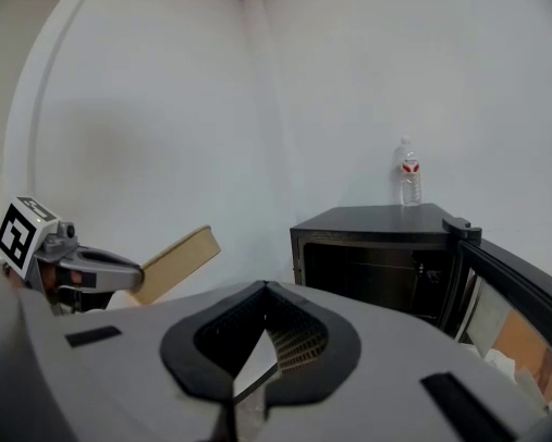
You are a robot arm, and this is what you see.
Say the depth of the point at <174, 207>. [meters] Close to 0.495 m.
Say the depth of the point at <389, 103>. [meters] Close to 0.440 m.
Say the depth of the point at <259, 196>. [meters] Close to 0.780 m.
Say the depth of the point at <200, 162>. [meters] Close to 0.553 m.
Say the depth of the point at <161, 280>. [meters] Close to 0.189 m.
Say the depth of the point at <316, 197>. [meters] Close to 0.725 m.
